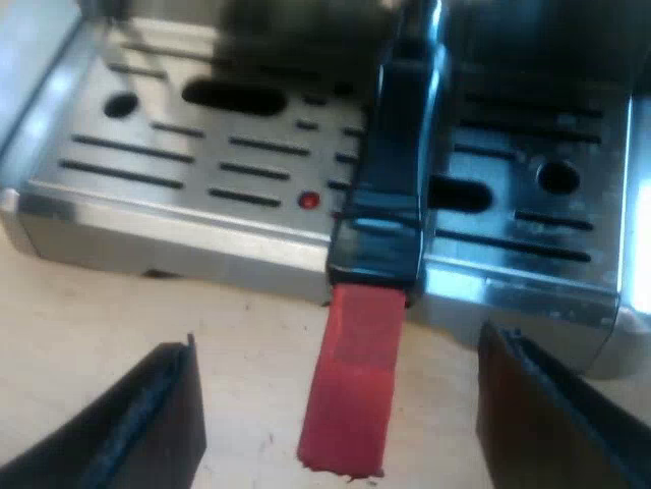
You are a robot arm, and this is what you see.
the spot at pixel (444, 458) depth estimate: 289 millimetres
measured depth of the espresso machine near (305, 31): 318 millimetres
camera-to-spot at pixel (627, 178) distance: 275 millimetres
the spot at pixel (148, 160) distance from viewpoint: 297 millimetres
